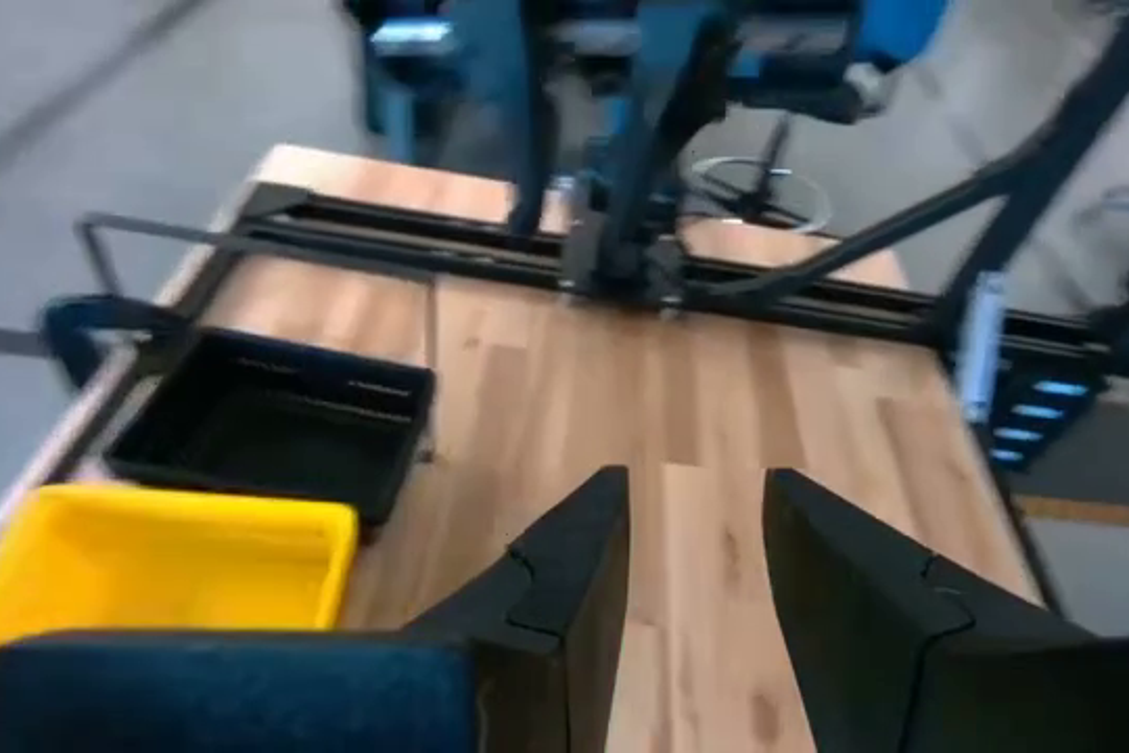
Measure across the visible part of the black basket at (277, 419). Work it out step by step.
True size ~ 15.8 cm
Edges: (149, 400), (414, 451)
Size in pixels = sqrt((414 - 149)**2 + (451 - 400)**2) = 270 px
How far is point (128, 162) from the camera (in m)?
2.026
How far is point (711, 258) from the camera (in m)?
0.761
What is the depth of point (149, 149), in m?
2.083
